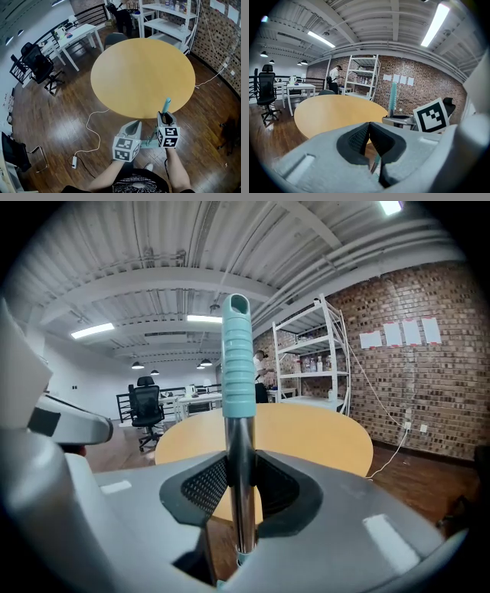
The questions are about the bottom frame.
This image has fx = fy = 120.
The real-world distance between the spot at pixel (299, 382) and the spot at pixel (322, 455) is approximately 224 cm.
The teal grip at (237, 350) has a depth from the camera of 8 cm.
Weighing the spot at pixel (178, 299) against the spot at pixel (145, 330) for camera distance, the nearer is the spot at pixel (178, 299).
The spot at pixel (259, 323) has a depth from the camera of 318 cm.
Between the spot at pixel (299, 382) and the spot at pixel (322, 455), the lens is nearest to the spot at pixel (322, 455).
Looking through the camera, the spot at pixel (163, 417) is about 191 cm away.
